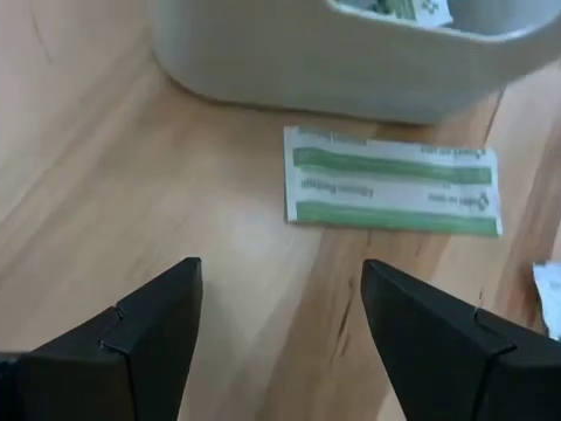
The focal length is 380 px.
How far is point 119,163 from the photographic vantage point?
0.107 metres

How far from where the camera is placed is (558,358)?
6.0cm

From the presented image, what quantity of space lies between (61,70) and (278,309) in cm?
9.7

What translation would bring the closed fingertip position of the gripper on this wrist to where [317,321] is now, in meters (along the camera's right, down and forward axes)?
(0.010, 0.013, 0.006)

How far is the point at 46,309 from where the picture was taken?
3.55 inches

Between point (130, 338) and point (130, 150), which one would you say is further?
point (130, 150)

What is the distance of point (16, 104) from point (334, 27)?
89mm

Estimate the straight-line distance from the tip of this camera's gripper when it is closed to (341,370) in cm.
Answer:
3.2

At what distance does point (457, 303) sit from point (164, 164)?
8.4cm

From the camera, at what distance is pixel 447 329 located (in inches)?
2.77

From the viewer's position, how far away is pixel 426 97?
12.9 centimetres

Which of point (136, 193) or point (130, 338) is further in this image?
point (136, 193)

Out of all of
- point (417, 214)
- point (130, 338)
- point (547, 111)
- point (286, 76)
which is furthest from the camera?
point (547, 111)

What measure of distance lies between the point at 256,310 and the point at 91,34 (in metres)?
0.100

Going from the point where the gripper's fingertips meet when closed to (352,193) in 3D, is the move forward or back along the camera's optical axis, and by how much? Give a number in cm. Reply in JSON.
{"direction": "forward", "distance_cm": 2.1}

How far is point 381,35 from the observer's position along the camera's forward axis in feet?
0.316

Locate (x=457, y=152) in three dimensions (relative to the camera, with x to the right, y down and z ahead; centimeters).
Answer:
(6.8, -2.2, 15.3)

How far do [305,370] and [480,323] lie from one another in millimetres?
55

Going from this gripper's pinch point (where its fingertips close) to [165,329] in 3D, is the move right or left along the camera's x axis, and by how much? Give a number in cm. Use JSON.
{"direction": "left", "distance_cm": 2.3}

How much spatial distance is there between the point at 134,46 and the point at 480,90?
112 mm

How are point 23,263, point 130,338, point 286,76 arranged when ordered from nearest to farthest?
point 130,338 → point 23,263 → point 286,76

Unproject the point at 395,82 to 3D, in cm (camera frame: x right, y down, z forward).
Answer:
(3.5, -3.9, 11.9)

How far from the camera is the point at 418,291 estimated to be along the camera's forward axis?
0.085 metres

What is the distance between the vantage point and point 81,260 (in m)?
0.096

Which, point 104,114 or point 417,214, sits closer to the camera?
point 104,114

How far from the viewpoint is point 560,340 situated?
0.144 m

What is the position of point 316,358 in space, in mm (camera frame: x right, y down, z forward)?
(10, 44, 112)
